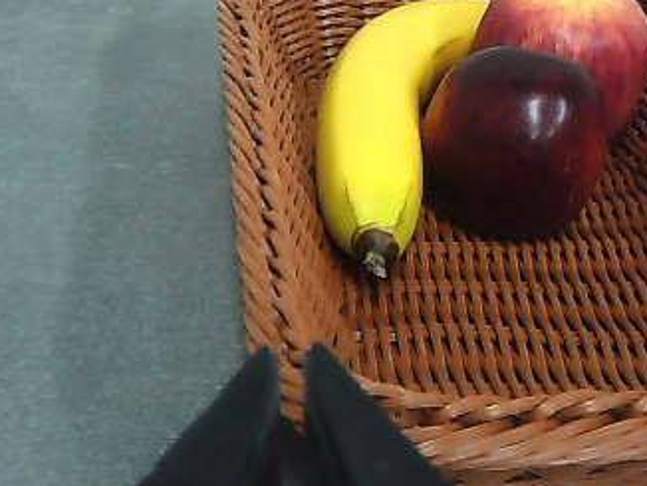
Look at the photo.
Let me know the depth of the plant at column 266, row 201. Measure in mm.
No plant visible.
What depth does the camera see pixel column 129, row 354 at (mm)?
Roughly 281 mm.
At which pixel can you see a red-orange apple-like fruit, and how far away, in mm?
column 566, row 22, 329 mm
Give me the range from the camera to the banana at column 382, row 125. Measure in mm.
Roughly 306 mm.
